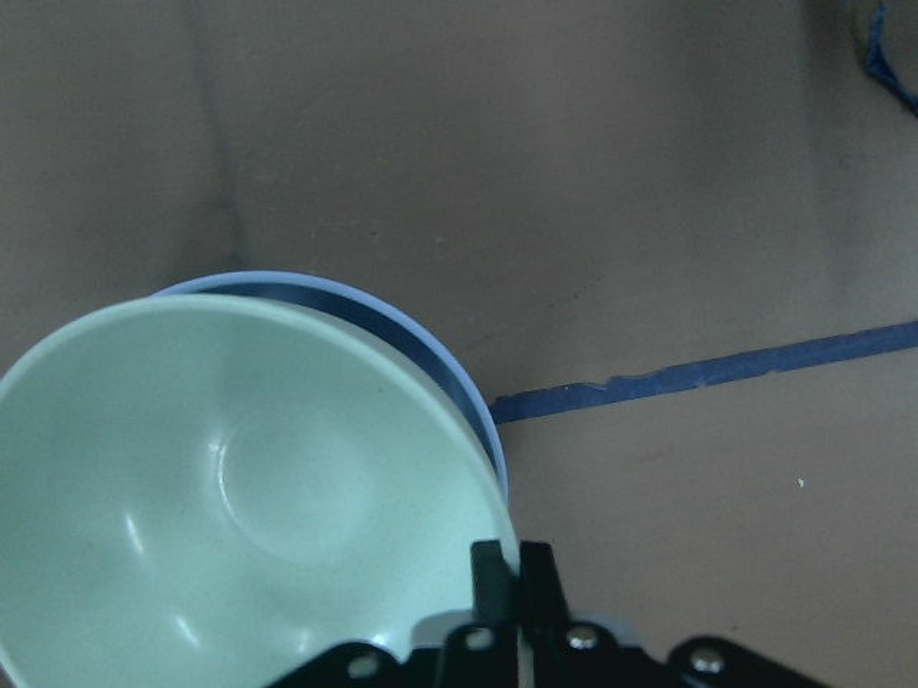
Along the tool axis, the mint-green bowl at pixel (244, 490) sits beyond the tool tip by 4.5 cm.
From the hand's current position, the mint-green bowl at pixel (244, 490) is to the left.
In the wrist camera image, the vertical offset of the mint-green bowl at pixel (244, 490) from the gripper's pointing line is 1.0 cm up.
